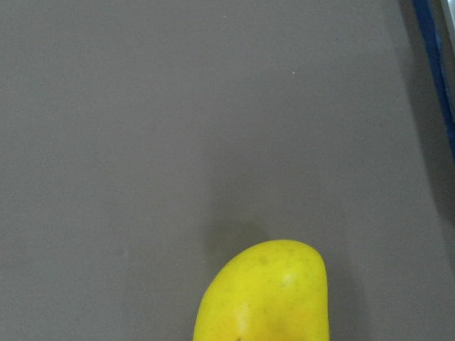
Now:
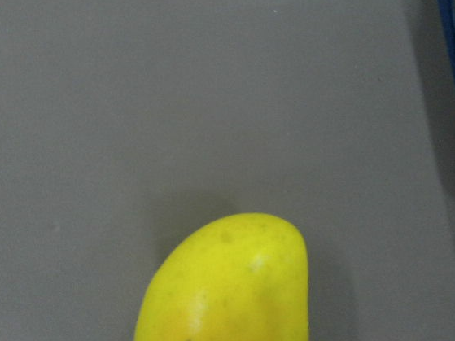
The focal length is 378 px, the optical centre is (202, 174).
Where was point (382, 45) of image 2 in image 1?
[383, 96]
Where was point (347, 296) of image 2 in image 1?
[360, 303]
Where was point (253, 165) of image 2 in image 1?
[280, 198]
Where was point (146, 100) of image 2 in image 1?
[192, 149]
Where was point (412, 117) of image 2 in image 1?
[409, 154]
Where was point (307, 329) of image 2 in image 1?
[329, 330]
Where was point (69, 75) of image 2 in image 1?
[131, 131]
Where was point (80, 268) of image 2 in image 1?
[145, 284]
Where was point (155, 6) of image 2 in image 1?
[197, 73]
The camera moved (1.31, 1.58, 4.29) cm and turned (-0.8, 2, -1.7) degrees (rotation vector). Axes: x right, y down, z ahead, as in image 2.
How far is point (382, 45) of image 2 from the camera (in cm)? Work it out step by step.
Match in image 1: (383, 96)
Lens distortion: small
Corrected for the turn = (383, 96) rotated by (0.8, -2, 1.7) degrees = (370, 97)
Parallax in y = 97 - 45 = 52 px
Pixels from centre = 97 - 174 = -77 px
Depth = (focal length * move down - pixels from centre * move ahead) / parallax = (378 * 1.58 - (-77) * 4.29) / 52 = (597.24 - (-330.33)) / 52 = 927.57 / 52 = 17.8 cm
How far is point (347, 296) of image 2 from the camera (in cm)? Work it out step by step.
Match in image 1: (360, 303)
Lens distortion: small
Corrected for the turn = (360, 303) rotated by (0.8, -2, 1.7) degrees = (340, 300)
Parallax in x = 340 - 347 = -7 px, too small to triangulate
Depth by eye ~ 17.6 cm
